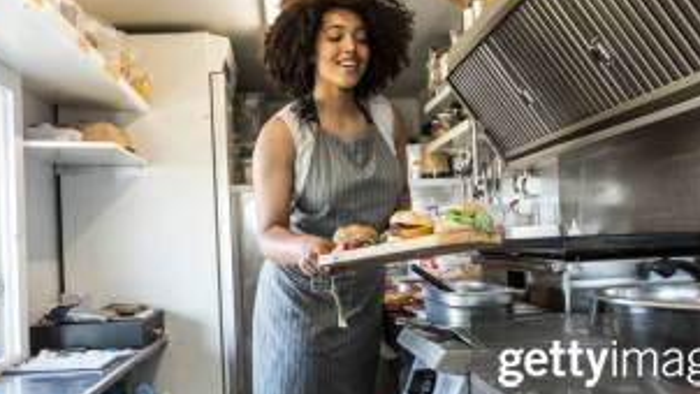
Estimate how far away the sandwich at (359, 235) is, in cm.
165.4
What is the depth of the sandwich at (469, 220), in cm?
152.9
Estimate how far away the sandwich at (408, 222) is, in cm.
162.6
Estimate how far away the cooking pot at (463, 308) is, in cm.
162.4
